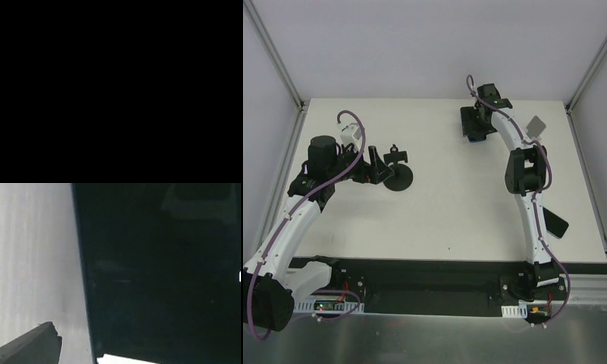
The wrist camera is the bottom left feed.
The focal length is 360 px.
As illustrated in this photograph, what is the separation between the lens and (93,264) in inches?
5.72

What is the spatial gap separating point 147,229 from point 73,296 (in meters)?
0.05

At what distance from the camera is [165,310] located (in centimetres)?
14.5

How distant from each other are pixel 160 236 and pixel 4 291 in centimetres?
7.5

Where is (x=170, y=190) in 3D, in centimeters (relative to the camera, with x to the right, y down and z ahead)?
(1.8, -3.0, 13.1)

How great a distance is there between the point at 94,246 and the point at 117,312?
1.13 inches

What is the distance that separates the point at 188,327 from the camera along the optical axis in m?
0.14

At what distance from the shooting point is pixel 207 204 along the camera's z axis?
0.13m

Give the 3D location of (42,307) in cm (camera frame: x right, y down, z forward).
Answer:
(-3.4, 1.5, 16.3)

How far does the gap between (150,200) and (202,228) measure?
0.072 ft

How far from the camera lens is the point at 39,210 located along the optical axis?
0.15 metres

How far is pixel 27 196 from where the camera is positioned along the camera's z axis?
150mm

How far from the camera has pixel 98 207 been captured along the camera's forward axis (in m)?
0.14

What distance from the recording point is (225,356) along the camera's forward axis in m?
0.15

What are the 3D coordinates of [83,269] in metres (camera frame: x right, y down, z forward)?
(-0.014, -0.002, 0.147)

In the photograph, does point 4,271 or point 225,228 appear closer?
point 225,228

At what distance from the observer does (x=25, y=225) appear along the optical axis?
0.504 ft

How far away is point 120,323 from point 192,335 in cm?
3.0

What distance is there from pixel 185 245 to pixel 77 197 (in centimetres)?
4.4
